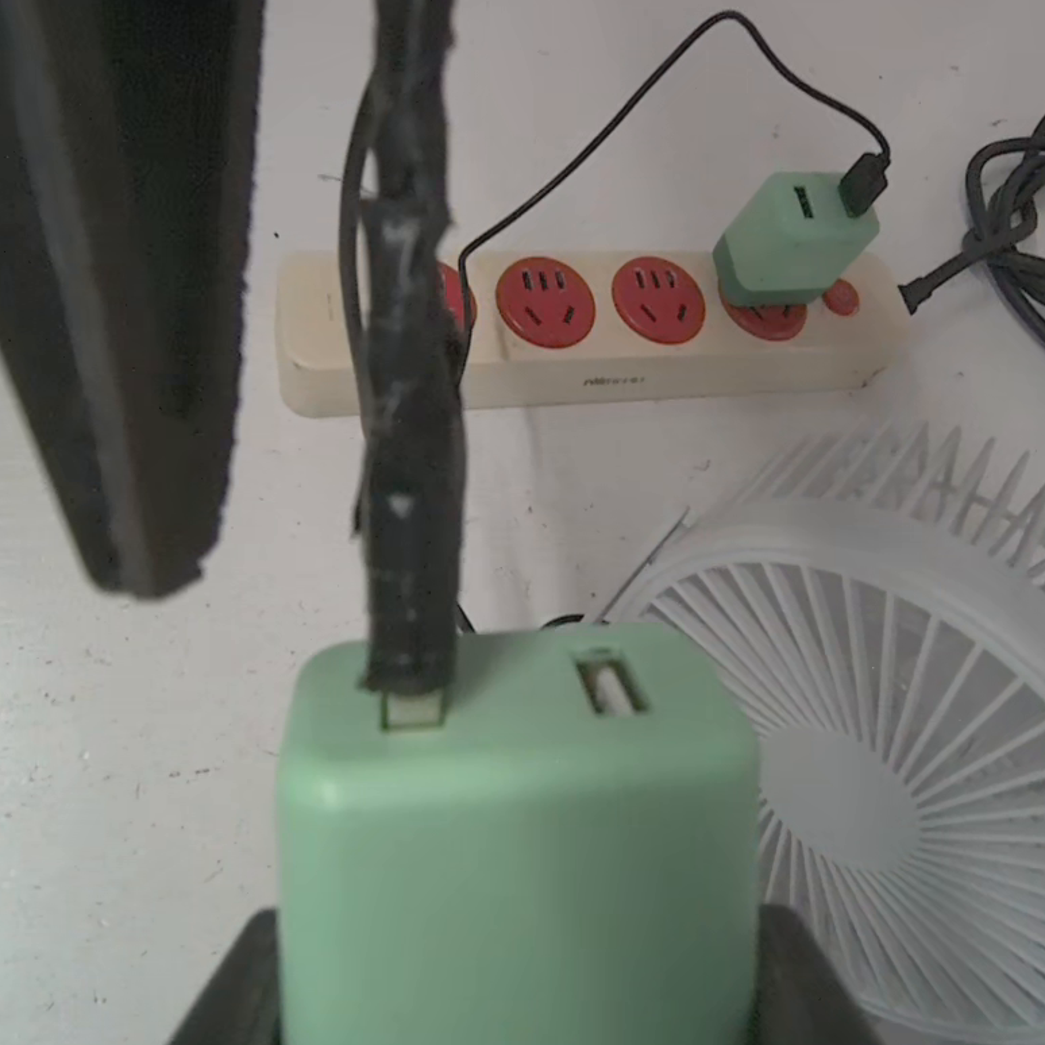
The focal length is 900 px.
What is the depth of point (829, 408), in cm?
37.1
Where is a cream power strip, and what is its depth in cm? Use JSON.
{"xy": [597, 326], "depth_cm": 32.3}
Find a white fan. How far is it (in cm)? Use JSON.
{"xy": [939, 635], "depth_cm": 17.1}
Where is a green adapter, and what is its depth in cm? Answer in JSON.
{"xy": [516, 860], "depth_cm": 6.7}
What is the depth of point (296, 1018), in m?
0.07
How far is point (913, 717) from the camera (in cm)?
18.4
